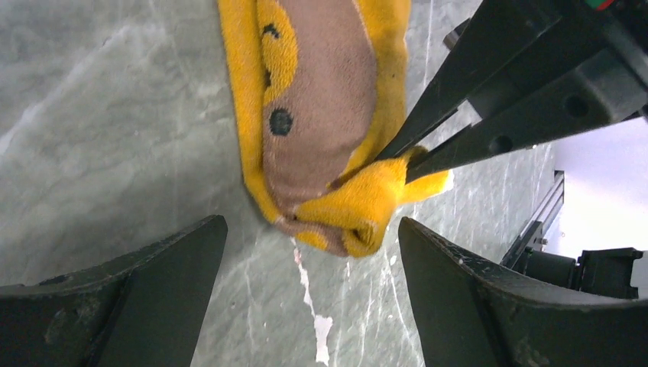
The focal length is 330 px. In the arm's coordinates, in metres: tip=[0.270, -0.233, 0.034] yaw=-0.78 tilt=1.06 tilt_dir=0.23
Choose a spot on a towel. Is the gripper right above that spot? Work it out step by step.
Towel: pixel (315, 53)
Where the gripper would land: (309, 224)
Gap right in the image ≈ 0.005 m
Gap up in the image ≈ 0.078 m
Image right, in the arm's axes = (cos(yaw), sin(yaw)) = (cos(-0.78), sin(-0.78)) = (0.711, -0.703)
Image up, in the arm's axes = (-sin(yaw), cos(yaw)) = (0.703, 0.711)
Move = gap right × image right + gap up × image up = 0.005 × (0.711, -0.703) + 0.078 × (0.703, 0.711) = (0.058, 0.052) m
Target = tip + move = (0.270, -0.233) + (0.058, 0.052) = (0.328, -0.181) m
Length of the move = √(0.058² + 0.052²) = 0.078 m
Lined up (within 0.02 m)? 0.078 ≥ 0.02, so no
